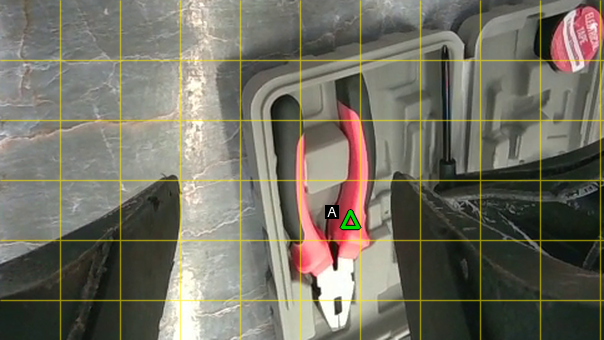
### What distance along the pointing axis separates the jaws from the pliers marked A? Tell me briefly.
2in along the approach axis.

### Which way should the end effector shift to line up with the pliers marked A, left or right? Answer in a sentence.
Pretty sure it's right.

